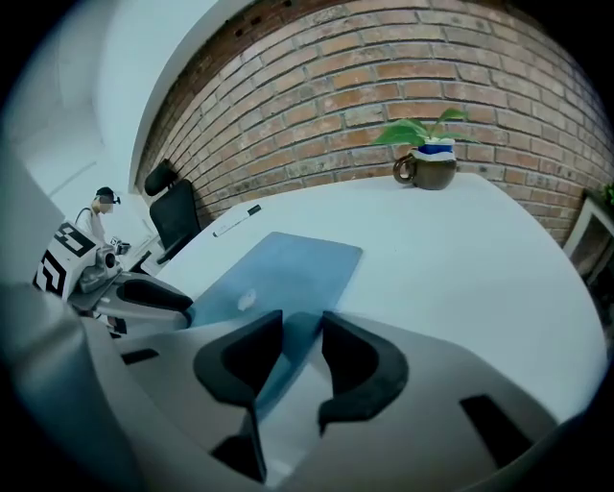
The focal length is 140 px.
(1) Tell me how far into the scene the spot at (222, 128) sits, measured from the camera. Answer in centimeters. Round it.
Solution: approx. 47 cm
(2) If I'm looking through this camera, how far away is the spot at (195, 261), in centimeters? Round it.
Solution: approx. 27 cm
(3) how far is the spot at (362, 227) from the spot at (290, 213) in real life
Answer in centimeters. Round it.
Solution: approx. 16 cm
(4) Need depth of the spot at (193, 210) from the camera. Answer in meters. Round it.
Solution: approx. 0.78 m
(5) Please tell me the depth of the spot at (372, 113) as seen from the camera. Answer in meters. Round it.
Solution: approx. 0.31 m
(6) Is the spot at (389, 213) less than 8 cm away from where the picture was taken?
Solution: nope
